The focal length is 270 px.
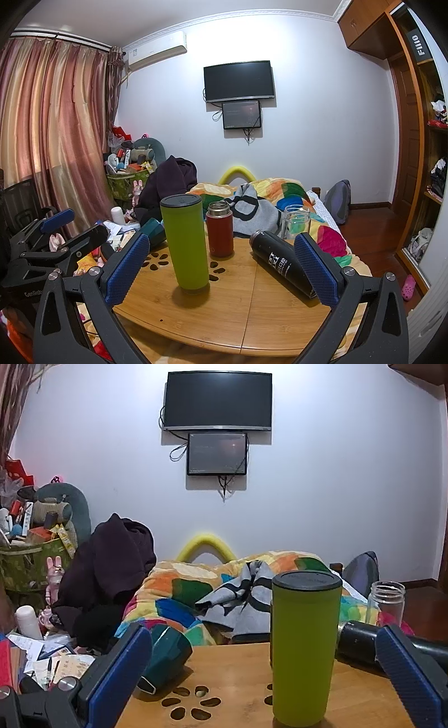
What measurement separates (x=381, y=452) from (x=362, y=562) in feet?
3.101

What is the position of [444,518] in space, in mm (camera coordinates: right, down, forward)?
(2088, -272, 1940)

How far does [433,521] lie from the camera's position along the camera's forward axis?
78.89 inches

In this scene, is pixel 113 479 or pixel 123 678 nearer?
pixel 123 678

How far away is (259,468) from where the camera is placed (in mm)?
1862

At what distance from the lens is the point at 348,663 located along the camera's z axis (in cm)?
37.4

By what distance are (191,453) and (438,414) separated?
2354 millimetres

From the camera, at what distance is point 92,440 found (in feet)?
5.758

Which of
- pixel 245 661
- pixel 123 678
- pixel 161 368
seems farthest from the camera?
pixel 161 368

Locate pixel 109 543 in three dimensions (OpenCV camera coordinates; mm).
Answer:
(-464, -13, 1018)

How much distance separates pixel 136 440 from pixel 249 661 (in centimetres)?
178.8

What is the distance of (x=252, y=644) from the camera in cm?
47.2

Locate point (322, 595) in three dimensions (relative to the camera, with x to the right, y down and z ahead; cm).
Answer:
(8.1, 4.2, 21.3)

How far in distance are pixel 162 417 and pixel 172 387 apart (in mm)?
228

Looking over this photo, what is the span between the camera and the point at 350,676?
1.120 feet

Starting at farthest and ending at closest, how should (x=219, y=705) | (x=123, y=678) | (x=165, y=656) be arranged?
(x=165, y=656), (x=219, y=705), (x=123, y=678)

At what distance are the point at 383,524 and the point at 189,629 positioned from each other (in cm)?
196.8

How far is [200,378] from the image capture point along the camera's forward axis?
1.644m

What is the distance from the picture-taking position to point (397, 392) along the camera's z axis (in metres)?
1.736

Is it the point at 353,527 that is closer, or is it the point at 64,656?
the point at 64,656

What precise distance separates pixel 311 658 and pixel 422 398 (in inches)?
108.36

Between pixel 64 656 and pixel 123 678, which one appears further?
pixel 64 656

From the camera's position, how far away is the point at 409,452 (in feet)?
6.098
